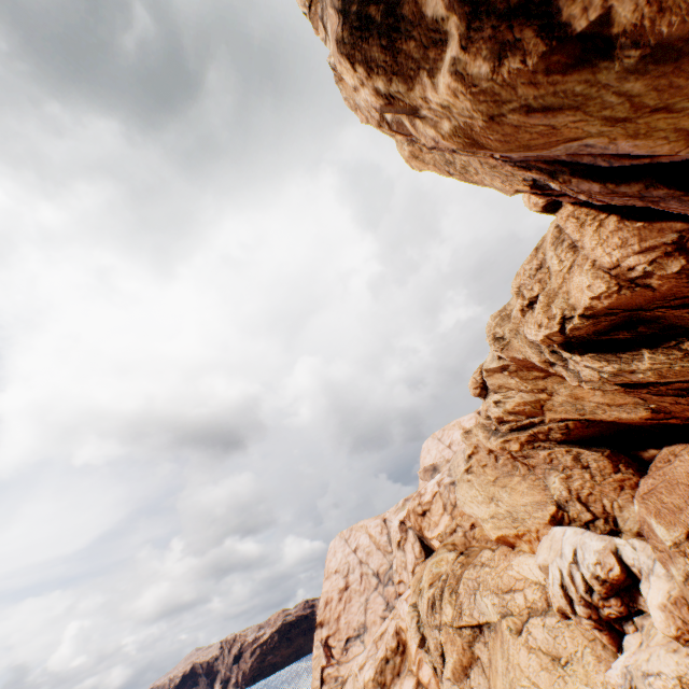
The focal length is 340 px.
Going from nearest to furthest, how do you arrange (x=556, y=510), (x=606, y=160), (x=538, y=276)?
(x=606, y=160), (x=538, y=276), (x=556, y=510)

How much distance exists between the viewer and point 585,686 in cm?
3056

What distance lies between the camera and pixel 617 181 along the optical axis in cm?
886

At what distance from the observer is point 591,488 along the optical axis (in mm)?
34625

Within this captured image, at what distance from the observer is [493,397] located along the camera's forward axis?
3919 cm

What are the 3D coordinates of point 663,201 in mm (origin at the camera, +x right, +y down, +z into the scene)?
(8954, -4002, 9664)

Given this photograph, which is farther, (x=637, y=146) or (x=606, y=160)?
(x=606, y=160)

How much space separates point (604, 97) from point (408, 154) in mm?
20419

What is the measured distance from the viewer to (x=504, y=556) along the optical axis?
4556cm

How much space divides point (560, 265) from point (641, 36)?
18731 mm

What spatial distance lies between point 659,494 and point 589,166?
28748 millimetres

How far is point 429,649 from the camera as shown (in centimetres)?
4753

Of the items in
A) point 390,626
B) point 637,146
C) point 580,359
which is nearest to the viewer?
point 637,146

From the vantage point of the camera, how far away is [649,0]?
3.61 m

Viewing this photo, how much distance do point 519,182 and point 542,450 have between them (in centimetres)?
3130

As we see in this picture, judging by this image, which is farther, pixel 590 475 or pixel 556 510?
pixel 556 510

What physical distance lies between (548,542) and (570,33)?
44425 mm

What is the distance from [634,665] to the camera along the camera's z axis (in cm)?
2383

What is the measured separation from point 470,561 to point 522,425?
2550 cm

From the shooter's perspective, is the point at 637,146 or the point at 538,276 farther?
the point at 538,276

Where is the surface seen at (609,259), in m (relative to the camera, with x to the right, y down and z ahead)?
(12.57, -4.00, 16.31)

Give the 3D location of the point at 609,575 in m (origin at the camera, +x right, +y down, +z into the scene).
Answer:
(23.05, 20.06, 29.92)

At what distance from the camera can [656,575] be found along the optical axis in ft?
81.1
